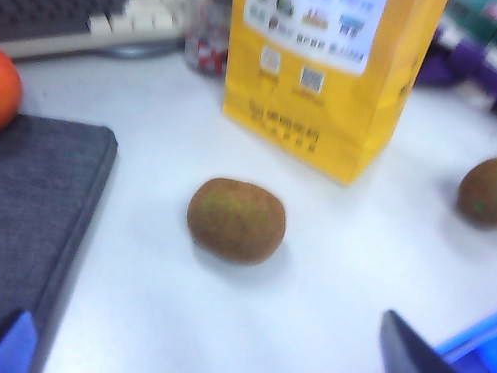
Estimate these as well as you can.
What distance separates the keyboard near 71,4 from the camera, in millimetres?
516 millimetres.
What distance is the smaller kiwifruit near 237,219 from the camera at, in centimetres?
29.9 centimetres.
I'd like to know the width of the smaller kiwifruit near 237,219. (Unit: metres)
0.069 metres.
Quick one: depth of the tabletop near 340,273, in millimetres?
332 millimetres.
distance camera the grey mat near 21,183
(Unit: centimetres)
32.6 centimetres.
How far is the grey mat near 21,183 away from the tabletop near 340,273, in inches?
9.4 inches.
